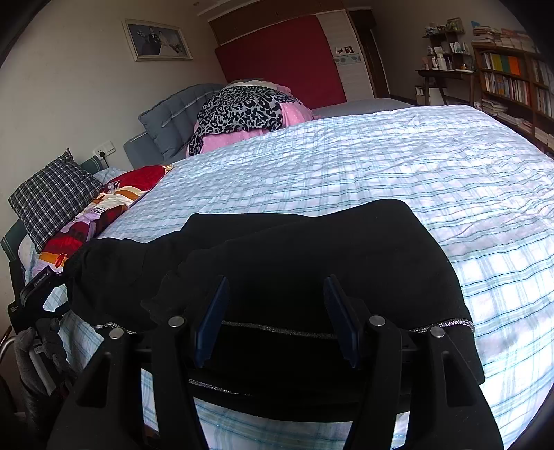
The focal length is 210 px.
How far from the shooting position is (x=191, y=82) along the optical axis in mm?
2017

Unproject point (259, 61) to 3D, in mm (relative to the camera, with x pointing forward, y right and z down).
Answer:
(2671, -236, -2661)

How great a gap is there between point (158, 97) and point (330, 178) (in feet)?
6.516

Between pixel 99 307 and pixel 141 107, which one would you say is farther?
pixel 141 107

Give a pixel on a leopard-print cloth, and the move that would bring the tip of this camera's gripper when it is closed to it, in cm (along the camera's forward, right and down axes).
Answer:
(239, 110), offset (87.1, -18.7, -65.1)

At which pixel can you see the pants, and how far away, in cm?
(311, 242), 17.9 cm

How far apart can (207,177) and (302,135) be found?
31.1 cm

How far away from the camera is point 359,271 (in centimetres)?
14.2

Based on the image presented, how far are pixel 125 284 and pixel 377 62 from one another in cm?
611.2

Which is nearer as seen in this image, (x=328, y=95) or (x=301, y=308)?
(x=301, y=308)

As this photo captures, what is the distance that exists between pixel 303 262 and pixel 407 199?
18.2 centimetres

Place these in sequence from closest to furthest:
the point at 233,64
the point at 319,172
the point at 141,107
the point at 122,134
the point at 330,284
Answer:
1. the point at 330,284
2. the point at 319,172
3. the point at 122,134
4. the point at 141,107
5. the point at 233,64

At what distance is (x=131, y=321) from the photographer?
0.171 m

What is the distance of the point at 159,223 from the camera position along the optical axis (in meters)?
0.432

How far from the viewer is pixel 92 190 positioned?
682 millimetres

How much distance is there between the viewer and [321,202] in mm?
303

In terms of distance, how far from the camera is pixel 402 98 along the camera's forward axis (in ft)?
11.150

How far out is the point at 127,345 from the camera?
2.18 inches

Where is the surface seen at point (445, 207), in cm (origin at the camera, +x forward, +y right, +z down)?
(20.0, 21.0, -2.4)
